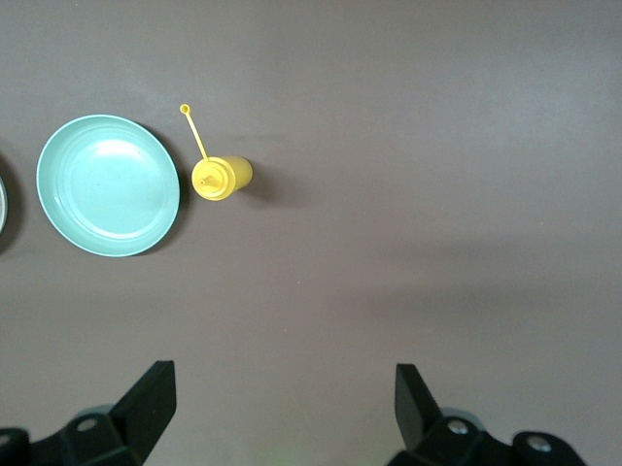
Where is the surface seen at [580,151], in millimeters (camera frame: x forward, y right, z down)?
(545, 391, -121)

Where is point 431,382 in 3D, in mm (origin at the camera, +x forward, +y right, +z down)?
(617, 194, 243)

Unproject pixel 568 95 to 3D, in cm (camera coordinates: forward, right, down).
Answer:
(53.0, 36.2, -19.8)

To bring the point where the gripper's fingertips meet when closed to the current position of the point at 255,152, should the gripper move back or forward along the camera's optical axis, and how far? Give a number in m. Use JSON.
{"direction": "forward", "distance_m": 0.376}

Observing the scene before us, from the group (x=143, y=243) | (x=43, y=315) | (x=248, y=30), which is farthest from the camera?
(x=43, y=315)

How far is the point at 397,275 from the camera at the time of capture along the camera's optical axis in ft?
1.901

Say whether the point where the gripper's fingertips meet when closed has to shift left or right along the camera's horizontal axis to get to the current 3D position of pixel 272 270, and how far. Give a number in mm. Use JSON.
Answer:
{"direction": "left", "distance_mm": 52}

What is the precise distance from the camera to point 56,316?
58.8 cm

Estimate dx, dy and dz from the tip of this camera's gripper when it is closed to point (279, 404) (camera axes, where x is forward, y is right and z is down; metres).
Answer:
(0.459, -0.046, 0.223)

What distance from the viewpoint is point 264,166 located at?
544mm

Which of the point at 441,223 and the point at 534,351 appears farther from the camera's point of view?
the point at 534,351

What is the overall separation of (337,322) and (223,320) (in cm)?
18.1

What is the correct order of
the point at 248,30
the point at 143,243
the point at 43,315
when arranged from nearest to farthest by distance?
the point at 248,30, the point at 143,243, the point at 43,315

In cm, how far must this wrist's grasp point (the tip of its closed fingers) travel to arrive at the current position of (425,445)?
7.8

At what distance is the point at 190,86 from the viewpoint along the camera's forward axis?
522mm

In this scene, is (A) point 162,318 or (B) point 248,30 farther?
(A) point 162,318

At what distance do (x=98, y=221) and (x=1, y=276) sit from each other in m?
0.185

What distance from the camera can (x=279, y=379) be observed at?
0.613 meters

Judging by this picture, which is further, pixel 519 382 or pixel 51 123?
pixel 519 382

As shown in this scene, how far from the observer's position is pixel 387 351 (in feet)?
1.987

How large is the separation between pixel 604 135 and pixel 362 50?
1.223 ft

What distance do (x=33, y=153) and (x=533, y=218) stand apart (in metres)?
0.742

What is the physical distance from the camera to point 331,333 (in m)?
0.598

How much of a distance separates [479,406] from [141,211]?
0.627 m

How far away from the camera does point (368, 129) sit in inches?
21.08

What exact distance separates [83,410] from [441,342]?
60.3 cm

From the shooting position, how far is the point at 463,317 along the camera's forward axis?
1.953 ft
